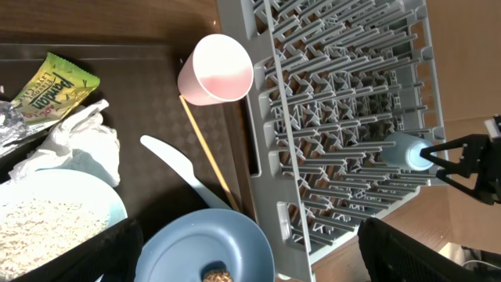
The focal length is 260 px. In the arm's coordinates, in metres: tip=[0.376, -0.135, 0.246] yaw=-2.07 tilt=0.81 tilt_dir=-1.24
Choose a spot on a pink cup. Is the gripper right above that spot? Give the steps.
Pink cup: at (216, 75)
Spot straight below the gripper: (130, 188)
Error right in the image ≈ 0.088 m
Error up in the image ≈ 0.142 m
Image right, in the arm's axes = (cos(yaw), sin(yaw)) = (cos(-2.07), sin(-2.07)) = (-0.479, -0.878)
Image up, in the arm's axes = (-sin(yaw), cos(yaw)) = (0.878, -0.479)
Move = error right × image right + error up × image up = 0.088 × (-0.479, -0.878) + 0.142 × (0.878, -0.479) = (0.083, -0.145) m
Goal = tip + move = (0.376, -0.135) + (0.083, -0.145) = (0.459, -0.280) m
Length of the move = √(0.083² + (-0.145)²) = 0.167 m
Lined up (within 0.02 m)? 0.167 ≥ 0.02, so no
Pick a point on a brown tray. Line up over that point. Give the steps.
Brown tray: at (136, 70)
Spot straight below the gripper: (130, 188)
Error right in the image ≈ -0.001 m
Error up in the image ≈ 0.142 m
Image right, in the arm's axes = (cos(yaw), sin(yaw)) = (cos(-2.07), sin(-2.07)) = (-0.479, -0.878)
Image up, in the arm's axes = (-sin(yaw), cos(yaw)) = (0.878, -0.479)
Move = error right × image right + error up × image up = -0.001 × (-0.479, -0.878) + 0.142 × (0.878, -0.479) = (0.125, -0.067) m
Goal = tip + move = (0.376, -0.135) + (0.125, -0.067) = (0.501, -0.202) m
Length of the move = √(0.125² + (-0.067)²) = 0.142 m
Lined up to begin with (within 0.02 m)? 0.142 ≥ 0.02, so no
